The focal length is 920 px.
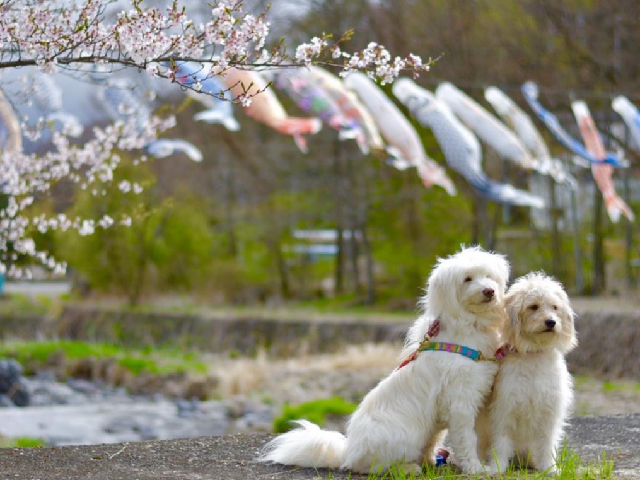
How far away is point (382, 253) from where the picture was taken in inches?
843

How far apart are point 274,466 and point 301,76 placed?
7517mm

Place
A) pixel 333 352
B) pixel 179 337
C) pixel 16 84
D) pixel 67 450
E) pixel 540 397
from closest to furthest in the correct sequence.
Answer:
1. pixel 540 397
2. pixel 67 450
3. pixel 16 84
4. pixel 333 352
5. pixel 179 337

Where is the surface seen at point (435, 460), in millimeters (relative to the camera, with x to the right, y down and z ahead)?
(600, 1148, 4793)

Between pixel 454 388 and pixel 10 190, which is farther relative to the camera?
pixel 10 190

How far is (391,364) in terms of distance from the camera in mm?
12976

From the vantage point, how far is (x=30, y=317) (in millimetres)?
22252

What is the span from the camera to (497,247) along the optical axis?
64.4 ft

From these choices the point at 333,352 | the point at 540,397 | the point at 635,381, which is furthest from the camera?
the point at 333,352

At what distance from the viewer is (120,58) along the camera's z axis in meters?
4.65

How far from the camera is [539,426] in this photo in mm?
4558

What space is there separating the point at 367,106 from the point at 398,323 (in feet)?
13.9

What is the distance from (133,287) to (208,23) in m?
17.4

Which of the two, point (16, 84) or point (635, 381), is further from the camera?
point (635, 381)

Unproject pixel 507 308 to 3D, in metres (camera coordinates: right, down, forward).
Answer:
(0.94, 0.34, 4.60)

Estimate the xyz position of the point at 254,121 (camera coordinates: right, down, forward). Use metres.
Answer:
(-1.76, -3.19, 24.74)

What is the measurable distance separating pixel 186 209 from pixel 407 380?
18590mm

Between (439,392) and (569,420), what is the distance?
2.38m

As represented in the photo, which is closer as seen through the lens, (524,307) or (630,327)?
(524,307)

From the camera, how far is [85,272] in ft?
72.1

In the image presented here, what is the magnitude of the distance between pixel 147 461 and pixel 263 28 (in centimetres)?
245

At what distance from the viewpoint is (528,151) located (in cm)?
1367

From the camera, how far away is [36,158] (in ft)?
25.3
